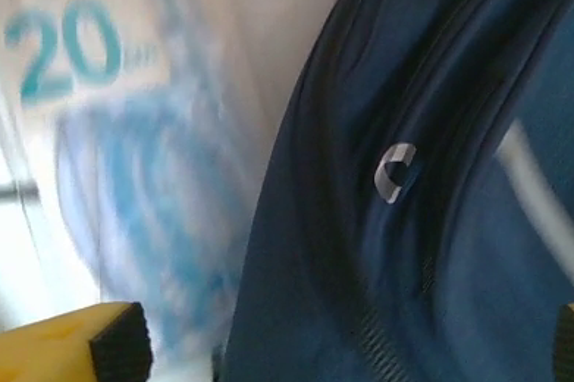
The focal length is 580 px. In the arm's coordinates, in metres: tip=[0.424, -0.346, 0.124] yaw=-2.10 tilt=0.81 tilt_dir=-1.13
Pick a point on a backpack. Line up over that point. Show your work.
Backpack: at (548, 109)
Spot straight below the gripper: (175, 277)
Offset right in the image ≈ 0.097 m
Offset up in the image ≈ 0.052 m
Image right, in the arm's axes = (cos(yaw), sin(yaw)) = (cos(-2.10), sin(-2.10)) = (-0.505, -0.863)
Image up, in the arm's axes = (-sin(yaw), cos(yaw)) = (0.863, -0.505)
Move = offset right × image right + offset up × image up = 0.097 × (-0.505, -0.863) + 0.052 × (0.863, -0.505) = (-0.004, -0.110) m
Goal = tip + move = (0.424, -0.346) + (-0.004, -0.110) = (0.420, -0.456) m
Distance to move = √((-0.004)² + (-0.110)²) = 0.110 m
Already lined up (within 0.02 m)? 0.110 ≥ 0.02, so no
